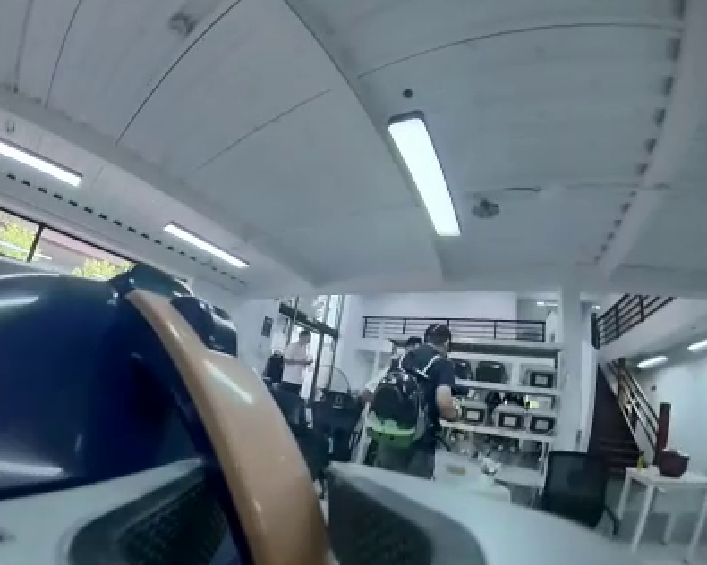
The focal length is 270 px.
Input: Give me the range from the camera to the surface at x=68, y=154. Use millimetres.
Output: 1516 mm from the camera.
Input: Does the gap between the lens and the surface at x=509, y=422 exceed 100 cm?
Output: yes
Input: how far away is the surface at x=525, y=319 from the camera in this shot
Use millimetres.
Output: The camera is 7413 mm from the surface at x=525, y=319.
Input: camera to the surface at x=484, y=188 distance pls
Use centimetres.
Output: Depth: 214.3 cm.
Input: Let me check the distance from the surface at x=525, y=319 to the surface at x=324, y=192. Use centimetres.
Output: I get 738.1 cm.
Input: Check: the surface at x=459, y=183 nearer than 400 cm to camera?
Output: yes
